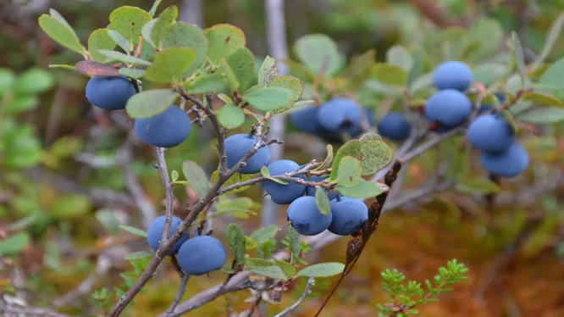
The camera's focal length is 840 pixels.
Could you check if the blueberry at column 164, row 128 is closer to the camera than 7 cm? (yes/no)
no

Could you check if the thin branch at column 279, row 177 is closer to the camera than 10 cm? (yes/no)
no

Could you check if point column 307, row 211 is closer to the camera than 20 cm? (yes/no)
yes

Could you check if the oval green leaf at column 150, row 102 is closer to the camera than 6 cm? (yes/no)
no

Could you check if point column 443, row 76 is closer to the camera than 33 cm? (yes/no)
yes

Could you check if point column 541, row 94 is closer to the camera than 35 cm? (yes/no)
yes

